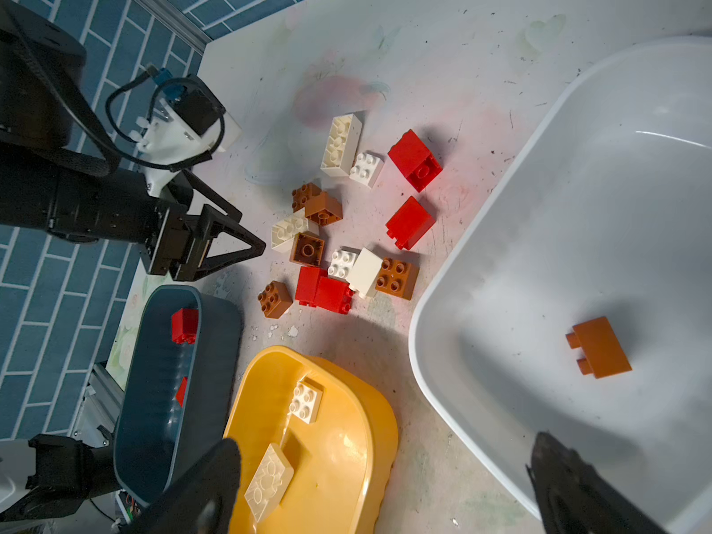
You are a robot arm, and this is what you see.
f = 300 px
### Give me the range from the camera to the spot at x=341, y=296.
a) 32.3 centimetres b) 59.4 centimetres c) 9.6 centimetres d) 17.6 centimetres
a

### Tell me the distance from the viewpoint to the white tray near x=639, y=185.
a) 42.3 centimetres b) 20.2 centimetres
b

### camera to the lone brown brick near x=598, y=346 distance pls
a) 17.3 centimetres b) 60.7 centimetres c) 32.4 centimetres d) 113.5 centimetres
a

### The spot at x=87, y=483 closer than 19 centimetres to the lens?
a) Yes b) No
b

### I want to know how far the spot at x=216, y=175 is from the camera.
a) 57.5 centimetres b) 27.0 centimetres
a

